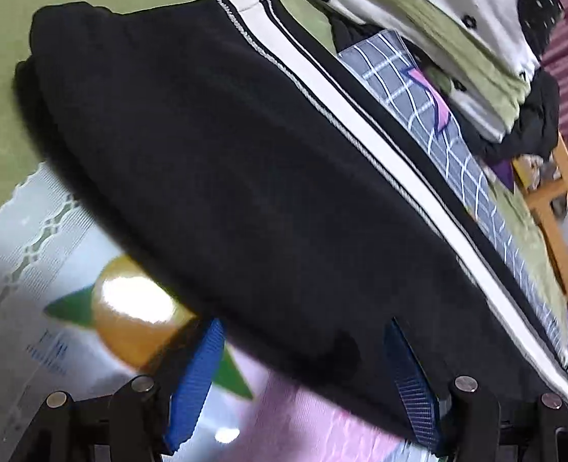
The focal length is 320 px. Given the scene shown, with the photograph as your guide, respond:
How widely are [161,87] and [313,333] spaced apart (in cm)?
13.8

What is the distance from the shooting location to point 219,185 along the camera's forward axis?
0.14 m

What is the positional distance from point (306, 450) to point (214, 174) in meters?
0.13

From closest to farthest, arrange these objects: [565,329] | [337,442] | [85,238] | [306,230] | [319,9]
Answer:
[85,238] < [337,442] < [306,230] < [319,9] < [565,329]

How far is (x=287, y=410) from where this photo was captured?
11.3cm

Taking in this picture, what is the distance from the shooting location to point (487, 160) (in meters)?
0.50

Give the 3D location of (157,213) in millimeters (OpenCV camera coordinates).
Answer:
(-49, -7, 115)

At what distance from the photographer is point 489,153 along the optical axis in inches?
19.42

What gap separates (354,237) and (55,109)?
0.16 meters

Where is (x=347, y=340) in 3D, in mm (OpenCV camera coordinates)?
(30, 53, 143)

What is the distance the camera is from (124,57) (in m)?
0.13

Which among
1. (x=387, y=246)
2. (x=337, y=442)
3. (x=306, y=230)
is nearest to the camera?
(x=337, y=442)

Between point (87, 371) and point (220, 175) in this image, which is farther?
point (220, 175)

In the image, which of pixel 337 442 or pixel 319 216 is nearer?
pixel 337 442

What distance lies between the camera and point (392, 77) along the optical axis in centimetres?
36.5

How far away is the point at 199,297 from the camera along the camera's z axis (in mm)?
114

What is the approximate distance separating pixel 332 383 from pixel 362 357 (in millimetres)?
23

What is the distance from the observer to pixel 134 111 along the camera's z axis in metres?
0.12

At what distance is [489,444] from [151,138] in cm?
15.4

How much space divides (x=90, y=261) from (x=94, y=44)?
4.43 inches

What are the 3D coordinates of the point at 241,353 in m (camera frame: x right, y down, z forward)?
(-0.017, 0.047, 0.114)

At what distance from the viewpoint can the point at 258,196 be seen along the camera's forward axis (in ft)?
0.48

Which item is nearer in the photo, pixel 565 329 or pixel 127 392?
pixel 127 392
